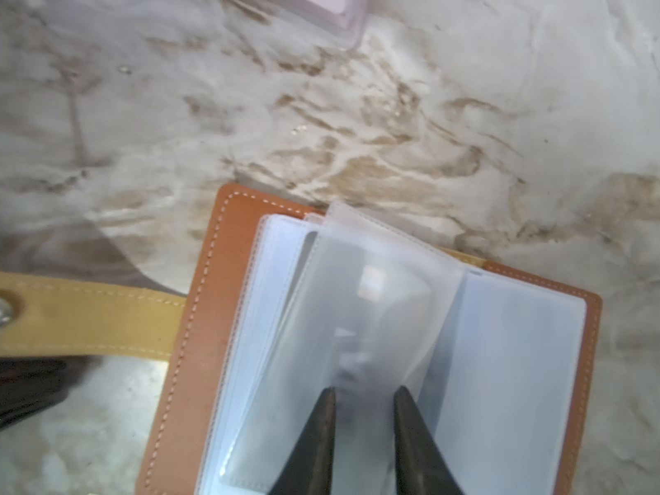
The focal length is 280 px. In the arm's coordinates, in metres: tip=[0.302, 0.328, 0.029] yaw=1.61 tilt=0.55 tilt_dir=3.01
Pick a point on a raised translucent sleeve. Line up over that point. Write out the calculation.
Raised translucent sleeve: pixel (362, 308)
Going straight down, the gripper lands at: (362, 399)
Gap right in the image ≈ -0.001 m
Gap up in the image ≈ 0.029 m
Image right, in the arm's axes = (cos(yaw), sin(yaw)) = (cos(1.61), sin(1.61)) = (-0.039, 0.999)
Image up, in the arm's axes = (-sin(yaw), cos(yaw)) = (-0.999, -0.039)
Move = gap right × image right + gap up × image up = -0.001 × (-0.039, 0.999) + 0.029 × (-0.999, -0.039) = (-0.029, -0.002) m
New position = tip + move = (0.302, 0.328) + (-0.029, -0.002) = (0.273, 0.326) m
Distance to move = √((-0.029)² + (-0.002)²) = 0.029 m
Already lined up (within 0.02 m)? 0.029 ≥ 0.02, so no
